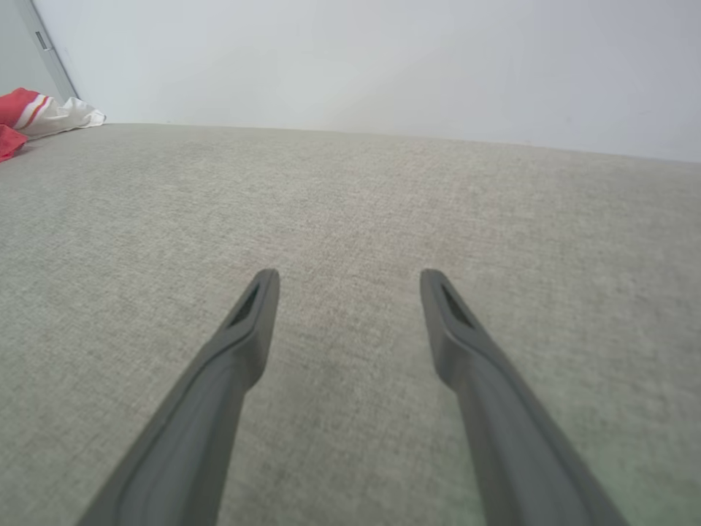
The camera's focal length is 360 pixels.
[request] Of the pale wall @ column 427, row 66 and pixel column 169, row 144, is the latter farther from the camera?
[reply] No
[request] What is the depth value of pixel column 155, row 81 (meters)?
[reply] 0.632 meters
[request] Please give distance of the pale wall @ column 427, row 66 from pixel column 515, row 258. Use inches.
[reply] 14.7 inches
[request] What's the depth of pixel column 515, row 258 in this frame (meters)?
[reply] 0.136 meters
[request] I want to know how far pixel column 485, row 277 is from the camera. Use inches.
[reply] 5.1 inches
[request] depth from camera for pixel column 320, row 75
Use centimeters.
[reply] 48.9 centimeters
